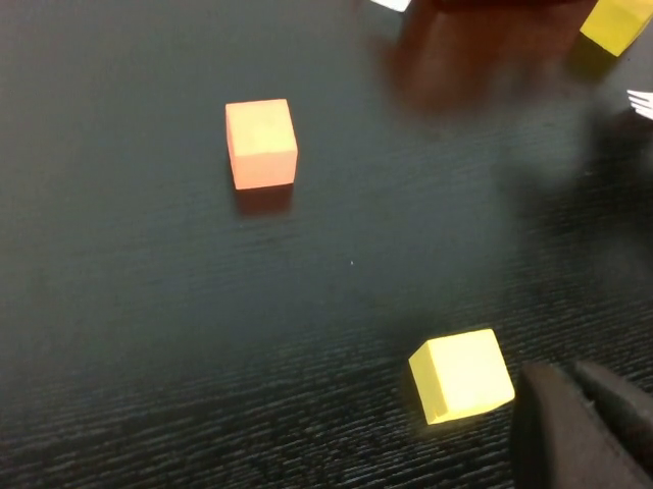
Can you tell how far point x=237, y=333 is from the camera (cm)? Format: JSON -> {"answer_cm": 33.9}
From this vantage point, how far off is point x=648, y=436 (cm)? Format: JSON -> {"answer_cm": 8.6}
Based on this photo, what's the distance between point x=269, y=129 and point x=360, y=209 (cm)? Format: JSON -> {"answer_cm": 7.5}
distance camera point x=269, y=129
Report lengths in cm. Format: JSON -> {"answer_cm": 35.9}
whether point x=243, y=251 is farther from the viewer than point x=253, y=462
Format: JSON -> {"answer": true}
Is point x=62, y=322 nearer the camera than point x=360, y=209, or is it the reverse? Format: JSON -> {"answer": "point x=62, y=322"}
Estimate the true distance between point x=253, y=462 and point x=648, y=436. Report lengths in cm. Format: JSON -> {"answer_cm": 24.9}
